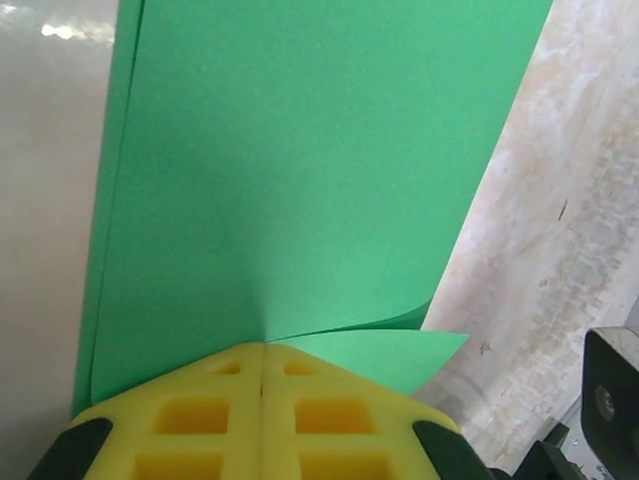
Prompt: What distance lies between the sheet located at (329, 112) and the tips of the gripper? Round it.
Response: The sheet located at (329, 112) is 5 cm away.

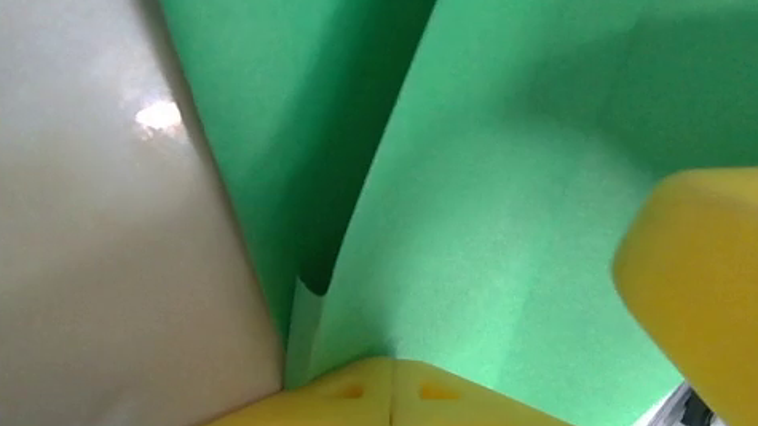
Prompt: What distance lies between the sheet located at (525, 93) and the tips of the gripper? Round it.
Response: The sheet located at (525, 93) is 5 cm away.

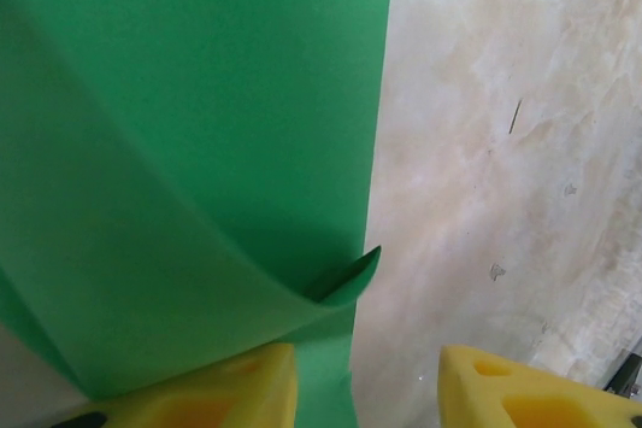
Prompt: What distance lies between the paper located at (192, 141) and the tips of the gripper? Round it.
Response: The paper located at (192, 141) is 6 cm away.

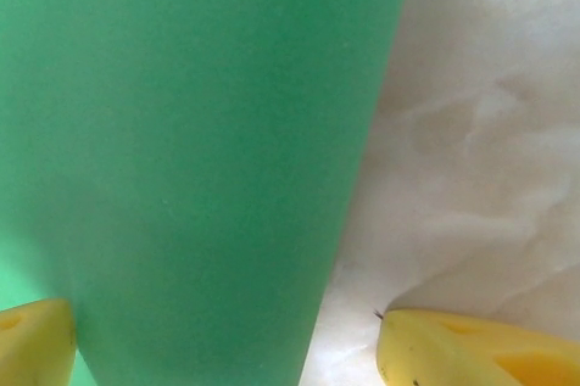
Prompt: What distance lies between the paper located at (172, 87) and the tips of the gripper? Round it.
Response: The paper located at (172, 87) is 5 cm away.

